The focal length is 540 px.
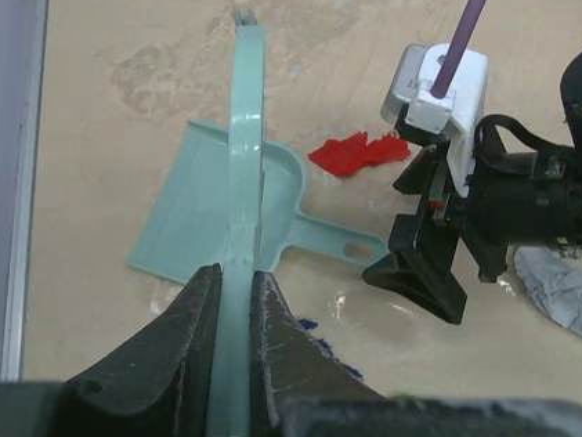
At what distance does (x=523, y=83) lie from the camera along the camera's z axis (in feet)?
1.658

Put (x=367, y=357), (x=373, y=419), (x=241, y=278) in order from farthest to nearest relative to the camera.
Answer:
1. (x=367, y=357)
2. (x=241, y=278)
3. (x=373, y=419)

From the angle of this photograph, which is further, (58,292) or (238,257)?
(58,292)

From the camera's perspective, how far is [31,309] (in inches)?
17.62

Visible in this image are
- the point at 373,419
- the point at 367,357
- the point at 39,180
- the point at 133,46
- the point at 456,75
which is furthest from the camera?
the point at 133,46

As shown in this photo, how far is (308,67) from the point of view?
512 mm

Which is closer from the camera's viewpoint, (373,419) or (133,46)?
(373,419)

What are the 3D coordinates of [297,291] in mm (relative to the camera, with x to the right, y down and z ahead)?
(5, 60, 451)

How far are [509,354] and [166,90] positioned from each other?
377 millimetres

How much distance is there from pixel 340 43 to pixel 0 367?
16.72 inches

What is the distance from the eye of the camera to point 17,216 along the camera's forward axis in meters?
0.480

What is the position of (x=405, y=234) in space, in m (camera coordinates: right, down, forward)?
(0.064, 0.009, 0.304)

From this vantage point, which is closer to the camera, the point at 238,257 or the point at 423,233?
the point at 238,257

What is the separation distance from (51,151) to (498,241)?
1.278 ft

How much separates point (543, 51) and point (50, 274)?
1.632ft

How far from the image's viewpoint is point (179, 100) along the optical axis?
1.649 feet

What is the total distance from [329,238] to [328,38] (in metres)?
0.212

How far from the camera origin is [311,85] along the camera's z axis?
507 millimetres

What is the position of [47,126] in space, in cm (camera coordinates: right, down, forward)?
(-23.1, -8.7, 49.6)

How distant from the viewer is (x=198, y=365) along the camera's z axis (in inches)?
3.35

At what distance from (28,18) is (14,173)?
17.2 cm

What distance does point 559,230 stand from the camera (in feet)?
0.986

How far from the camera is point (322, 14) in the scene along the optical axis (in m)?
0.529
